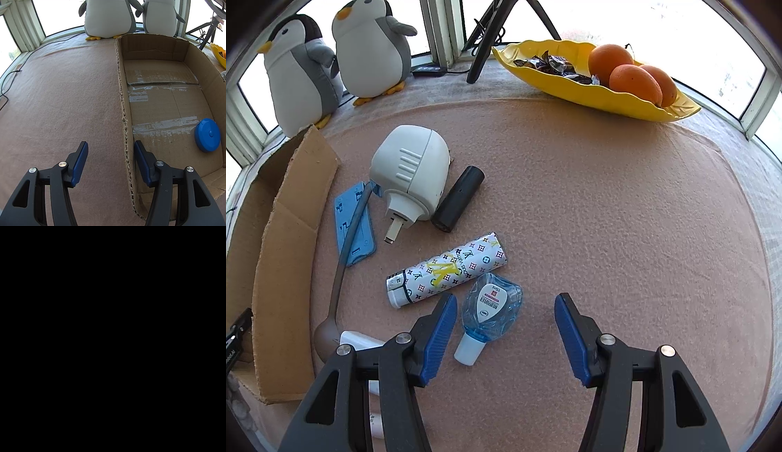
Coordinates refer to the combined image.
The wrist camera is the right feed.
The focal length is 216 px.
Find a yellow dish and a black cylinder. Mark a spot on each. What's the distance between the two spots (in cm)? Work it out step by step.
Yellow dish: at (609, 94), depth ≈ 15.1 cm
Black cylinder: at (458, 198), depth ≈ 14.5 cm
Difference across the image ≈ 17.0 cm
Depth difference = 15.1 − 14.5 = 0.6 cm
Straight-line distance = √(difference across the image² + depth difference²) = √(17.0² + 0.6²) = 17.0 cm
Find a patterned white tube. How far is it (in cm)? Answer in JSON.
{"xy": [448, 270], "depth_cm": 12.8}
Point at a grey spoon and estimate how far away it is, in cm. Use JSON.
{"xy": [341, 271], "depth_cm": 13.3}
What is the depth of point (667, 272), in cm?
13.3
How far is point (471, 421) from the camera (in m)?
0.099
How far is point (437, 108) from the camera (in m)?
0.216
